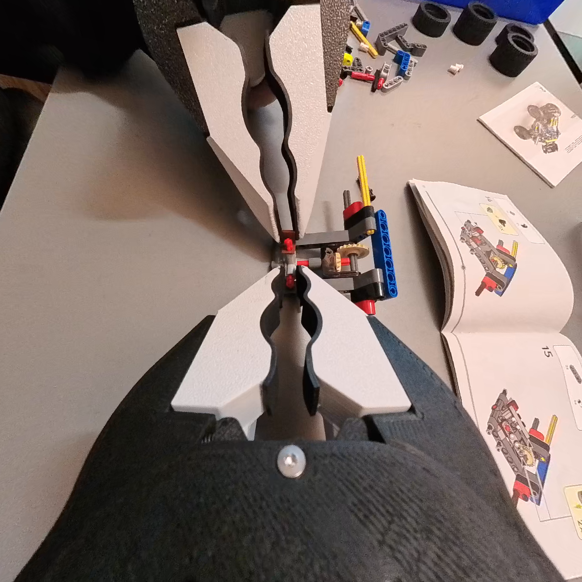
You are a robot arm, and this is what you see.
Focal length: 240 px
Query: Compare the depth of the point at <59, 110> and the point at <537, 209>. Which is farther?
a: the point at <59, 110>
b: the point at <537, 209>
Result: b
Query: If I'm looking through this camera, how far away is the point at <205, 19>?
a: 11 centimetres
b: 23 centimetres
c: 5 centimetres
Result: a
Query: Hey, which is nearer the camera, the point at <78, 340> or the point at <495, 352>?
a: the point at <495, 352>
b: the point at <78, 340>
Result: b
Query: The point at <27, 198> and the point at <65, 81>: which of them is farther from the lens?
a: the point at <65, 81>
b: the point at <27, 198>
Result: a
